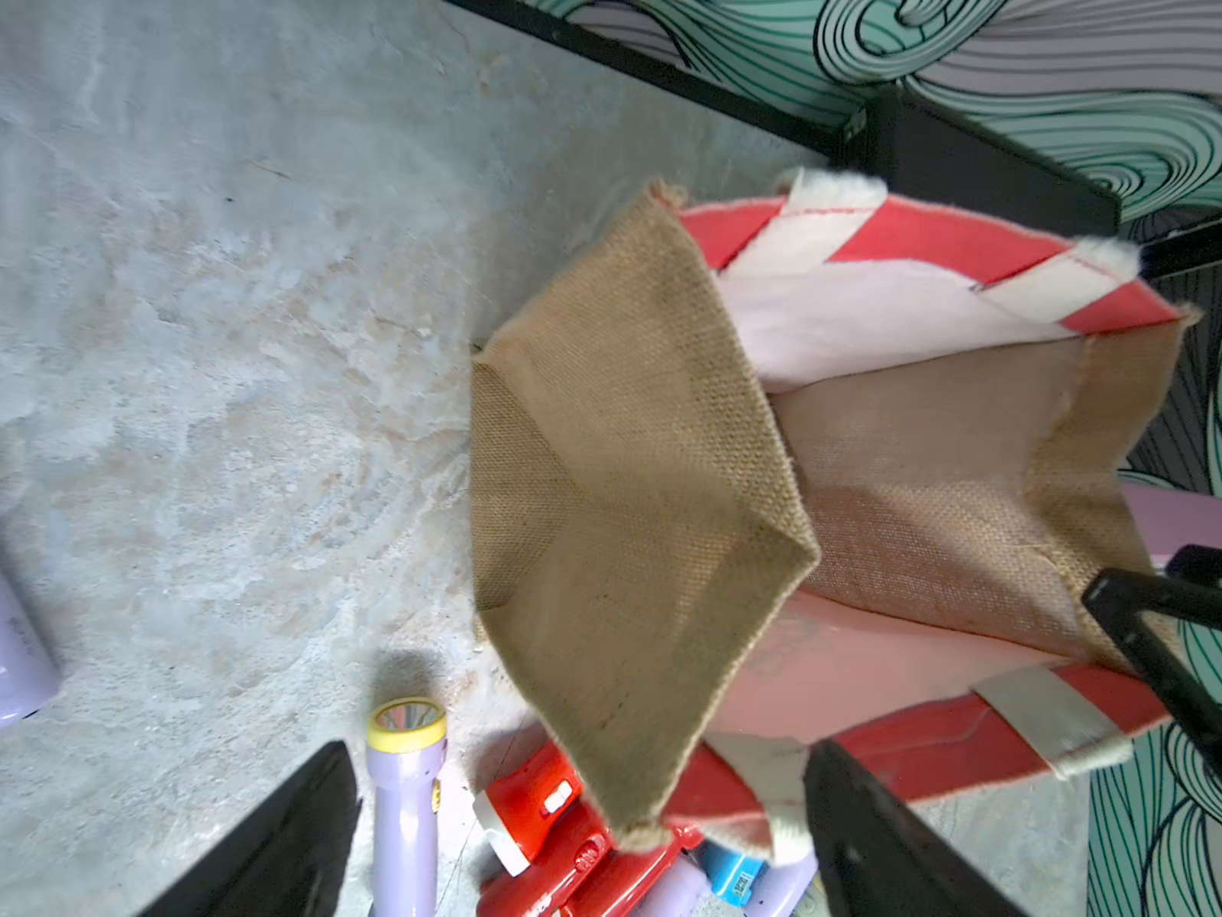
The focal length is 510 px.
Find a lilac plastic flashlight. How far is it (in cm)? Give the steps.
Position in the image: (406, 724)
Edges: (375, 806), (438, 808)
Size in the image = sqrt((438 - 375)^2 + (808 - 806)^2) = 63 px
Actual size: about 3.5 cm
Depth = focal length * actual size / size in the image = 510 * 3.5 / 63 = 28.3 cm
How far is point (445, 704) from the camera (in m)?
0.335
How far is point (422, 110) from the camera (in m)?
0.342
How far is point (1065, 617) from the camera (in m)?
0.227
